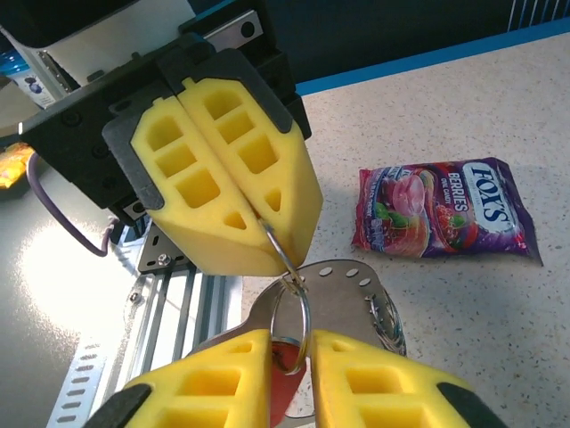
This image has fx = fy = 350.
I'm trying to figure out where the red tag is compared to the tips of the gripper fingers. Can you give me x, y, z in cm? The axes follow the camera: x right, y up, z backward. (-0.2, -1.6, -1.1)
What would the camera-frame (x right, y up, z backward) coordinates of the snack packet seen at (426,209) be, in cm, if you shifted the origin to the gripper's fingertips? (13.5, 4.2, -24.6)
